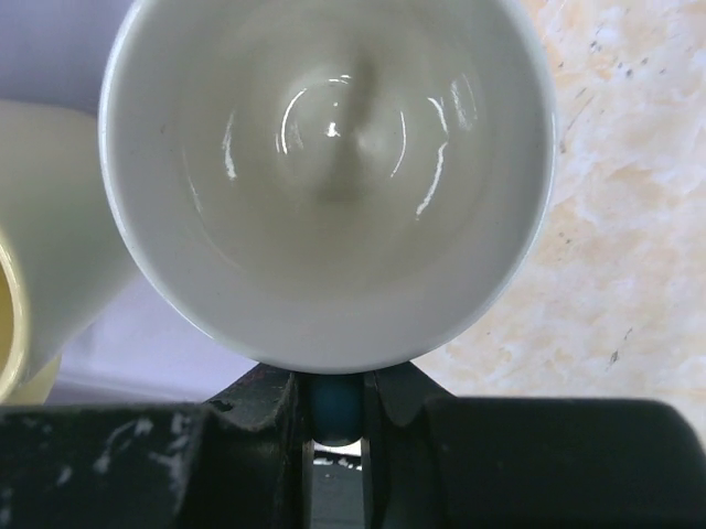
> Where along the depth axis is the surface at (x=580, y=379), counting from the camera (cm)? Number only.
23
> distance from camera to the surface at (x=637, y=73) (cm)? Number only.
18
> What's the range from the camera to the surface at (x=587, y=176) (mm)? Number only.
197
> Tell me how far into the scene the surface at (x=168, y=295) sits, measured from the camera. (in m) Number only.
0.09
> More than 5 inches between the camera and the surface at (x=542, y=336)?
Yes.
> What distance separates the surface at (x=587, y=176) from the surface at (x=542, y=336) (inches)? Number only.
3
